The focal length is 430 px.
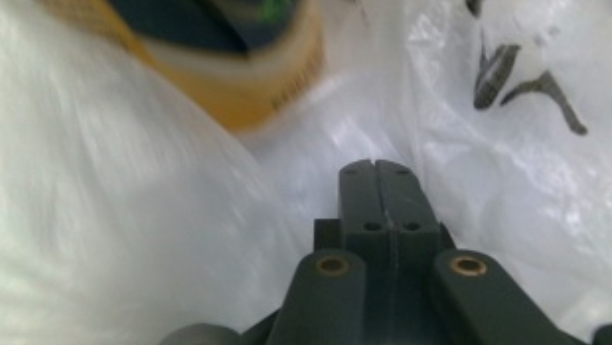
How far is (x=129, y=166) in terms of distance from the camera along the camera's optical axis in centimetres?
14.5

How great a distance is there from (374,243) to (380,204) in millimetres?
12

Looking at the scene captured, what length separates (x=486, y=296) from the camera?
0.06 meters

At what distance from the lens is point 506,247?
133mm

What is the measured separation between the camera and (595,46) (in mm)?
139

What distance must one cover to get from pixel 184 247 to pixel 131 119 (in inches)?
1.87

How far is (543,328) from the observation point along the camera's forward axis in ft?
0.18

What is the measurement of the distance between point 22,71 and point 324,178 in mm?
113

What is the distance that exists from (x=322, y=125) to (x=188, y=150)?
0.04m

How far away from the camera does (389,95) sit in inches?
5.84

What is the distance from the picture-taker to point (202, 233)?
0.14 meters

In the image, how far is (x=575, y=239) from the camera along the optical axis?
0.419ft

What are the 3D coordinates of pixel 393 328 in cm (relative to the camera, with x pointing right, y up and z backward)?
(1.7, -2.9, -8.0)

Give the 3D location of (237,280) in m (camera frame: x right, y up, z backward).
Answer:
(-0.021, -0.033, -0.134)

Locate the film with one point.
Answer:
(66, 231)
